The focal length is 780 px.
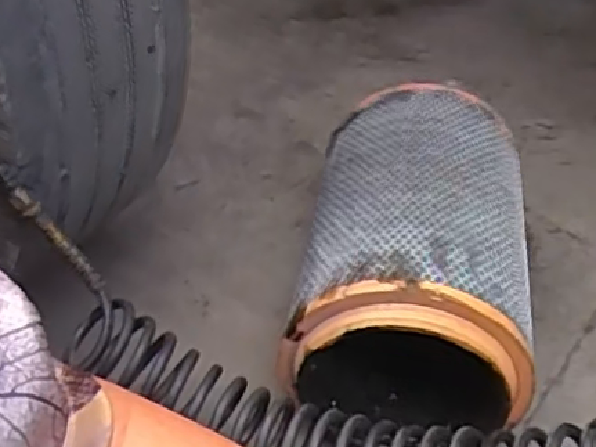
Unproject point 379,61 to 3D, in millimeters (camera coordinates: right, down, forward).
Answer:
(194, -384, 1843)

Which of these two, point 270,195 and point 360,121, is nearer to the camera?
point 360,121

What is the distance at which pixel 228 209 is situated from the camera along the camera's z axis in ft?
4.402

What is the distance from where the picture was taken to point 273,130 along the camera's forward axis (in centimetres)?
154.8

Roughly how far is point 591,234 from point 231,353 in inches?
23.57

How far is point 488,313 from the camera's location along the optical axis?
0.783 m

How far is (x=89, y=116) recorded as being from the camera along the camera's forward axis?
2.536ft

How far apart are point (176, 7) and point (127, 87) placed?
0.355 ft

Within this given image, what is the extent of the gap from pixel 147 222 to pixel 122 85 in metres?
0.517

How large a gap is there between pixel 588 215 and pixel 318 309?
64.5 cm

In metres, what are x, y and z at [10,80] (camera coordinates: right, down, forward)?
(-0.253, -0.126, 0.690)

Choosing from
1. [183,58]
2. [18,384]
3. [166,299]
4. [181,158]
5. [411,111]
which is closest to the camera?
[18,384]

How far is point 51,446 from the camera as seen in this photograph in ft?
1.038

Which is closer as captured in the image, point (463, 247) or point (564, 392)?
point (463, 247)

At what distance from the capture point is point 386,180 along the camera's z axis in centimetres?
93.1

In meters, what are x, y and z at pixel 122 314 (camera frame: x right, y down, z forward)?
(-0.191, 0.099, 0.857)

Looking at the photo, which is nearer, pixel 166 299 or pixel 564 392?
pixel 564 392

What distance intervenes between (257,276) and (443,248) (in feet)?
1.584

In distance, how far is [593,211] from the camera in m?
1.277

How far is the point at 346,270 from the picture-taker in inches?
32.71

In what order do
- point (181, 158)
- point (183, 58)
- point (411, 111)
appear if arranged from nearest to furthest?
point (183, 58), point (411, 111), point (181, 158)

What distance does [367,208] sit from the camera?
0.912m

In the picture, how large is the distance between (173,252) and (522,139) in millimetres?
700
